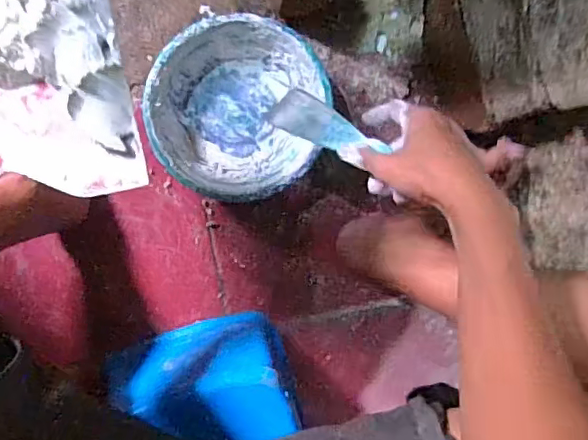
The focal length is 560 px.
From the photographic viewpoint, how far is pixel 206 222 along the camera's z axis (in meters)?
0.676

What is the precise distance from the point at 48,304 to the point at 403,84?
0.504 m

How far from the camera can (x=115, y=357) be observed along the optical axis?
66.4 cm

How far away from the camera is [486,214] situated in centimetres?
38.8

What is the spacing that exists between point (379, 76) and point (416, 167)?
1.020 feet

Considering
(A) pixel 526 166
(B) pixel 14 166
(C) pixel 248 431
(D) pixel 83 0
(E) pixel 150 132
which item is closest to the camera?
(D) pixel 83 0

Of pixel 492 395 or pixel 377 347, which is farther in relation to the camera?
pixel 377 347

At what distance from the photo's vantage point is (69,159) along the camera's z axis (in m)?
0.363

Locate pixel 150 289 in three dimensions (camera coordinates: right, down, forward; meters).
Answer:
(-0.177, 0.085, 0.679)

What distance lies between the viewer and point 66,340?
65.9cm

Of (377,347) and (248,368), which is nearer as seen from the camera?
(248,368)

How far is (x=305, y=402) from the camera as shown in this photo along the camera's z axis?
0.701 meters

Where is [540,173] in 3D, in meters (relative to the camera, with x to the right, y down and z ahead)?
(0.258, -0.051, 0.641)

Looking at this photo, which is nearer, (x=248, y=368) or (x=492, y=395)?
(x=492, y=395)

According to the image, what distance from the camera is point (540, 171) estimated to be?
0.640 m

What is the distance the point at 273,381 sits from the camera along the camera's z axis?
0.526m

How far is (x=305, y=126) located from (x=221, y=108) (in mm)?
185

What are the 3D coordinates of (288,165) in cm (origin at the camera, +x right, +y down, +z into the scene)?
(-0.8, -6.2, 63.8)

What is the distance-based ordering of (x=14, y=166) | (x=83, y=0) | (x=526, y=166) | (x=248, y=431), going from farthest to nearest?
(x=526, y=166) → (x=248, y=431) → (x=14, y=166) → (x=83, y=0)

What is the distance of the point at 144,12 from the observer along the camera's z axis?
0.651 metres

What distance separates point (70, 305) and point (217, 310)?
7.08 inches

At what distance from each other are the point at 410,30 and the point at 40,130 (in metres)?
0.491

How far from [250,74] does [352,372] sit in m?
0.383
